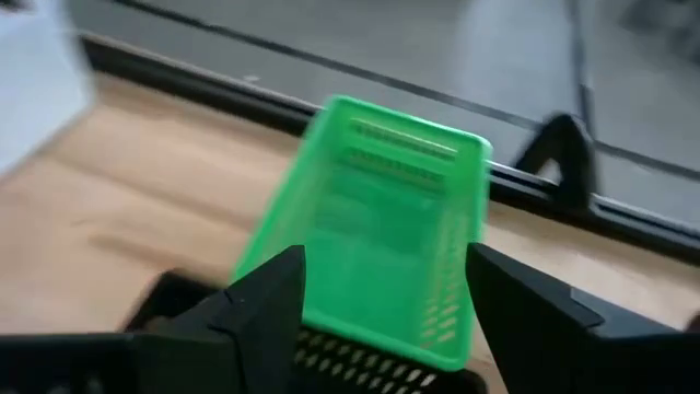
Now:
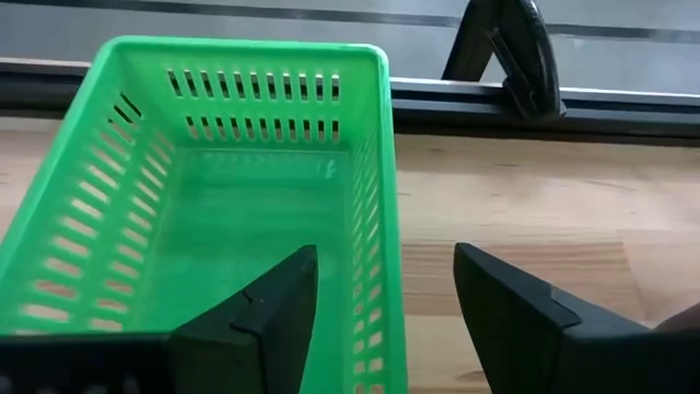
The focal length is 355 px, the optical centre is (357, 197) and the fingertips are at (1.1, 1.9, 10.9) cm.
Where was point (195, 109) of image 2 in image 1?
[360, 145]
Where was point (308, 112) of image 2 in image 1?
[429, 166]
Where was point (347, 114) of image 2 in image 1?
[453, 175]
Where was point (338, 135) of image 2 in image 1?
[440, 185]
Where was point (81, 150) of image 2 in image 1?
[310, 161]
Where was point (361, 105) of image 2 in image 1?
[465, 172]
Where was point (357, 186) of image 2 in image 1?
[448, 222]
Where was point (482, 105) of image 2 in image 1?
[539, 192]
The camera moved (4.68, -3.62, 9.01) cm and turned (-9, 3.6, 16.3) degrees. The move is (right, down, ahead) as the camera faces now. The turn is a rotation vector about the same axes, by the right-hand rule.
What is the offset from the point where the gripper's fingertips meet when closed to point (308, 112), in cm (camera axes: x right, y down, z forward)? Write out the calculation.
In image 1: (429, 166)
Lens distortion: small
Corrected for the turn = (429, 166) rotated by (9, -3.6, -16.3) degrees = (388, 93)
Shift in x = 388 - 308 = 80 px
Pixels from centre = 388 - 357 = 31 px
Depth = (focal length * move right - pixels from centre * move ahead) / shift = (355 * 4.68 - 31 * 9.01) / 80 = (1661.4 - 279.31) / 80 = 1382.09 / 80 = 17.3 cm
Right of the camera = (x - centre x) * depth / focal length = (308 - 357) * 17.3 / 355 = -2.4 cm
Down from the camera = (y - centre y) * depth / focal length = (112 - 197) * 17.3 / 355 = -4.1 cm
From the fingertips = (right, down, depth) - fingertips = (-2.4, -4.1, 17.3) - (1.1, 1.9, 10.9) = (-3.5, -6.0, 6.4) cm
Between the fingers? no
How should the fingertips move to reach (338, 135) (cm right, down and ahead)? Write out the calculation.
In image 1: (440, 185)
Lens distortion: small
Corrected for the turn = (440, 185) rotated by (9, -3.6, -16.3) degrees = (404, 110)
Shift in x = 404 - 338 = 66 px
Pixels from centre = 404 - 357 = 47 px
Depth = (focal length * move right - pixels from centre * move ahead) / shift = (355 * 4.68 - 47 * 9.01) / 66 = (1661.4 - 423.47) / 66 = 1237.93 / 66 = 18.8 cm
Right of the camera = (x - centre x) * depth / focal length = (338 - 357) * 18.8 / 355 = -1.0 cm
Down from the camera = (y - centre y) * depth / focal length = (135 - 197) * 18.8 / 355 = -3.3 cm
From the fingertips = (right, down, depth) - fingertips = (-1.0, -3.3, 18.8) - (1.1, 1.9, 10.9) = (-2.1, -5.2, 7.9) cm
Between the fingers? no
